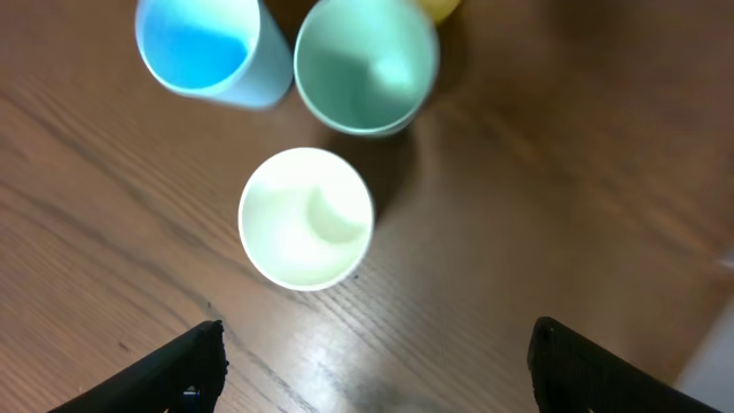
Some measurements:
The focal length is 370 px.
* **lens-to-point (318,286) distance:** 0.201 metres
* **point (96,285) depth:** 0.323 metres
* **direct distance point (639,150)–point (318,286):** 0.233 metres
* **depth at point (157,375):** 0.068 metres
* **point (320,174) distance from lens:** 0.272 metres
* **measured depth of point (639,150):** 0.252 metres
